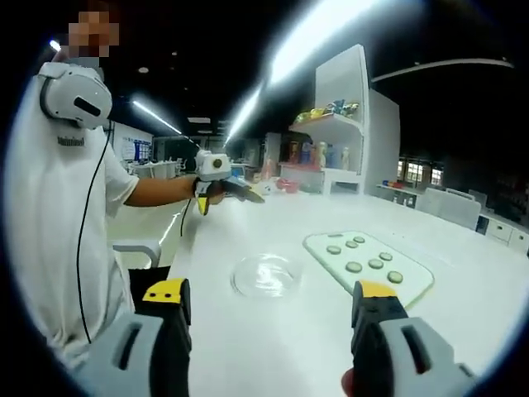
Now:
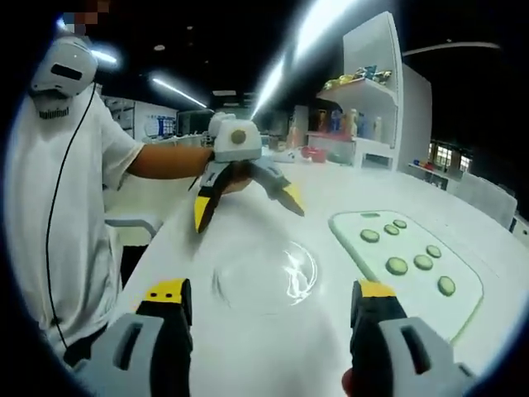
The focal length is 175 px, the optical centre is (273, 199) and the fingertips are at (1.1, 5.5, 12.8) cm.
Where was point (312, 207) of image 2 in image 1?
[286, 232]
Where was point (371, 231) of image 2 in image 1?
[335, 247]
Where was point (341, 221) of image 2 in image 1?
[312, 241]
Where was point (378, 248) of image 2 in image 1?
[339, 257]
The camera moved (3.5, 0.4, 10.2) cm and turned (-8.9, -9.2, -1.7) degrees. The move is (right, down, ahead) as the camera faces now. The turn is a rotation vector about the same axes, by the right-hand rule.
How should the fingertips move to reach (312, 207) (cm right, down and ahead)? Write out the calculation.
Match in image 1: (286, 232)
Lens distortion: small
Corrected for the turn = (286, 232) rotated by (8.9, 9.2, 1.7) degrees = (314, 206)
Parallax in x = 314 - 312 = 2 px, too small to triangulate
Depth ~ 34.4 cm
Right of the camera = (x - centre x) * depth / focal length = (312 - 273) * 34.4 / 175 = 7.7 cm
Down from the camera = (y - centre y) * depth / focal length = (207 - 199) * 34.4 / 175 = 1.6 cm
From the fingertips = (right, down, depth) - fingertips = (7.7, 1.6, 34.4) - (1.1, 5.5, 12.8) = (6.6, -3.9, 21.6) cm
Between the fingers? no
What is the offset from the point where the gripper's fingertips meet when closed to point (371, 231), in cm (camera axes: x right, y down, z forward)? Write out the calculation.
Match in image 1: (335, 247)
Lens distortion: too large to triangulate
Depth ~ 24.0 cm
Right of the camera ~ 15.3 cm
Down from the camera ~ 5.2 cm
From the fingertips = (right, down, depth) - fingertips = (15.3, 5.2, 24.0) - (1.1, 5.5, 12.8) = (14.2, -0.3, 11.2) cm
Between the fingers? no
